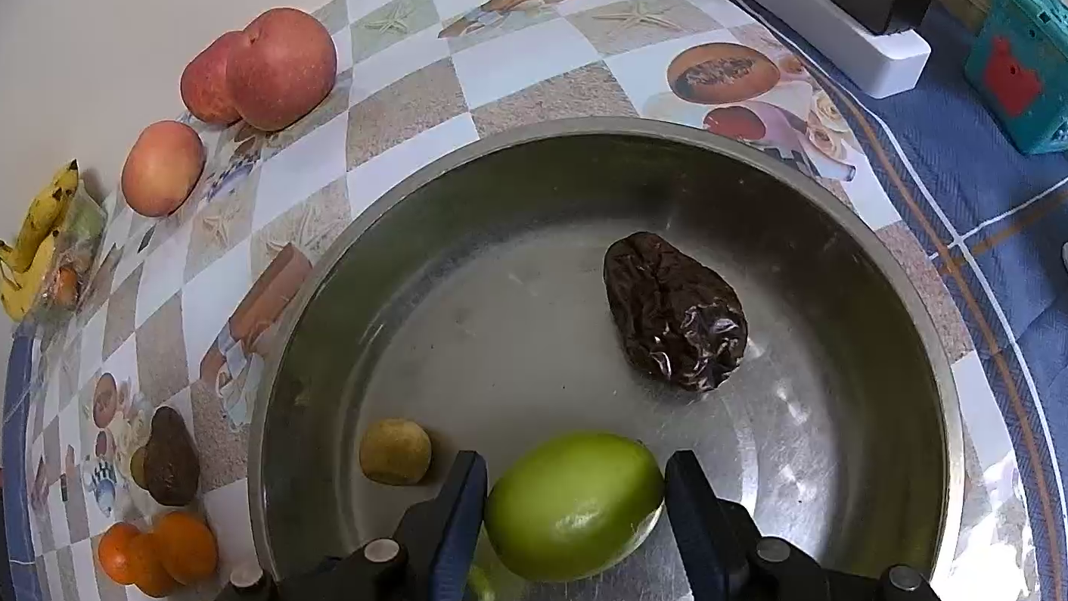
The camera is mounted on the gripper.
If someone pokes the right side of the small yellow fruit at column 394, row 446 from the camera's perspective, does it slide farther or closer with respect to the dark wrinkled fruit at column 680, row 320?
farther
With a dark bar growing down from the image's top, would the small green fruit at column 579, row 502 stay uncovered longer than the dark wrinkled fruit at column 680, row 320?
yes
Which direction would be a mistaken instruction for sliding from the small yellow fruit at column 394, row 446 over to the dark wrinkled fruit at column 680, row 320 in this image, right or left?
left
